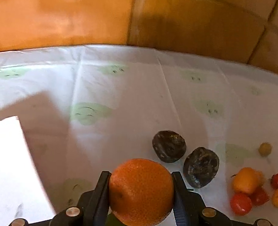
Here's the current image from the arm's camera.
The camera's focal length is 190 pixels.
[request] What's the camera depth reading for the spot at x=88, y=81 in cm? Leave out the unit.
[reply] 31.2
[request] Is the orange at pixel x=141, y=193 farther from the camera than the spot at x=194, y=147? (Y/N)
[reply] N
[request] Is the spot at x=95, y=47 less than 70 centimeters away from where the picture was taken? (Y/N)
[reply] Y
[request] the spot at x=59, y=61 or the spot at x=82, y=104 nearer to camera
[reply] spot at x=82, y=104
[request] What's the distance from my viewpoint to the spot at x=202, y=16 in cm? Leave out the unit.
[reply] 40.0
